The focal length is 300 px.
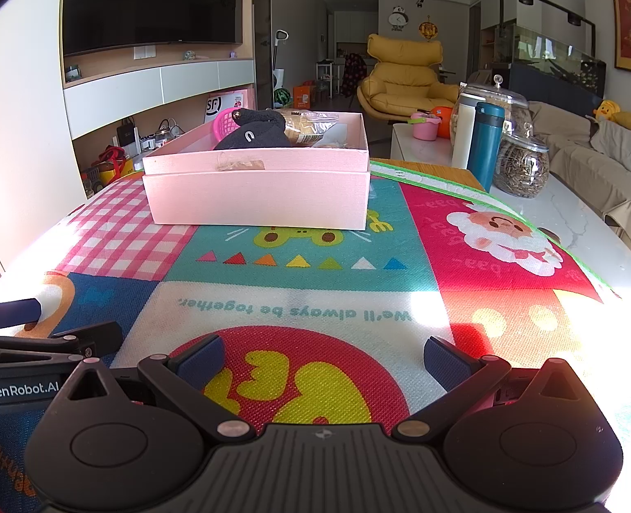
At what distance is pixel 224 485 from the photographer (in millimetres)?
38

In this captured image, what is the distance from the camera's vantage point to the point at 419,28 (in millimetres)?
4150

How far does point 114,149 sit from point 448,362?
58.66 inches

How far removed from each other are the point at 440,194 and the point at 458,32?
230.35 inches

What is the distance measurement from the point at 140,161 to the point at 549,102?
8.966 feet

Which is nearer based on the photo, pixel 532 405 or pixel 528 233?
pixel 532 405

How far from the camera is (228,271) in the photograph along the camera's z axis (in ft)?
0.679

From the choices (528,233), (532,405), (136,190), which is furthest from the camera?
(136,190)

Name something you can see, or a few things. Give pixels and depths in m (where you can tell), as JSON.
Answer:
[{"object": "white bottle", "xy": [463, 130], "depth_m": 0.623}, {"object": "teal flask", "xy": [485, 146], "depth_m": 0.534}, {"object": "marble table", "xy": [582, 224], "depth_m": 0.535}, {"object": "pink plastic basket", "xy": [225, 123]}, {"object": "clear snack packet", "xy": [309, 128]}, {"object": "pink box", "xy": [258, 195], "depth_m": 0.237}]

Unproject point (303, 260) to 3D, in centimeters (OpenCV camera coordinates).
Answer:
(-0.9, 0.3, 21.7)

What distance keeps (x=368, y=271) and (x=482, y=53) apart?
17.659 feet

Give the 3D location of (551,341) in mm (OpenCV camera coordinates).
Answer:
(145, 51, 140)

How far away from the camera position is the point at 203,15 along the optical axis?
1.382m

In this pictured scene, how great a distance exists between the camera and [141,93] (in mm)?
1048

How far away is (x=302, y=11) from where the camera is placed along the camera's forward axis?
355.5 centimetres

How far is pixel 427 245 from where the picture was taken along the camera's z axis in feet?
0.753

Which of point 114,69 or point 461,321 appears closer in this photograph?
point 461,321

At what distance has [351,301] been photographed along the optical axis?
18.2 cm
